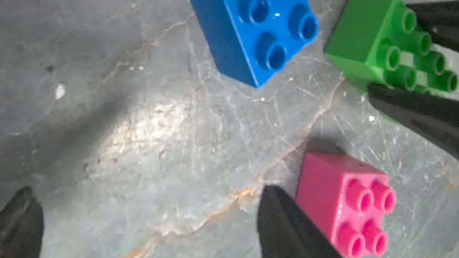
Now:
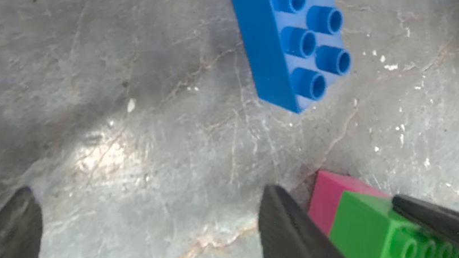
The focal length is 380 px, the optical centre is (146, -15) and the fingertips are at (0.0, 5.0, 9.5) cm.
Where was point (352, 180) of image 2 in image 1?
[343, 154]
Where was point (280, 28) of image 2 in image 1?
out of view
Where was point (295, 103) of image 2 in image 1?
[251, 75]
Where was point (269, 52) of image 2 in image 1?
[218, 21]
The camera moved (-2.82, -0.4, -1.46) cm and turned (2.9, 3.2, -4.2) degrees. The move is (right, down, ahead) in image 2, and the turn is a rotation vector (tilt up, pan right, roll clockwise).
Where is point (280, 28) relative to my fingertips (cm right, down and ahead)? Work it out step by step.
Same point in image 1: out of view, so can't triangulate
Estimated depth ~ 12.8 cm
Right of the camera = (x - centre x) * depth / focal length = (280 - 146) * 12.8 / 380 = 4.5 cm
Down from the camera = (y - centre y) * depth / focal length = (28 - (-15)) * 12.8 / 380 = 1.4 cm
Offset = (right, down, depth) - fingertips = (4.5, 1.4, 12.8) - (0.0, 5.0, 9.5) = (4.5, -3.6, 3.3) cm
Is that point where the fingertips would close? no
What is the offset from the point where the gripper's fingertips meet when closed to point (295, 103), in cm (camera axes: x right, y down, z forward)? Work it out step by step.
Same point in image 1: (251, 75)
Lens distortion: small
Corrected for the turn = (251, 75) rotated by (-2.9, -3.2, 4.2) degrees = (222, 101)
Shift in x = 222 - 295 = -73 px
Pixels from centre = 222 - 146 = 76 px
Depth = (focal length * move right - pixels from centre * move ahead) / shift = (380 * (-2.82) - 76 * (-1.46)) / (-73) = (-1071.6 - (-110.96)) / (-73) = -960.64 / (-73) = 13.2 cm
Right of the camera ~ 5.1 cm
Down from the camera ~ 3.8 cm
Offset = (right, down, depth) - fingertips = (5.1, 3.8, 13.2) - (0.0, 5.0, 9.5) = (5.1, -1.2, 3.7) cm
Is that point where the fingertips would close? no
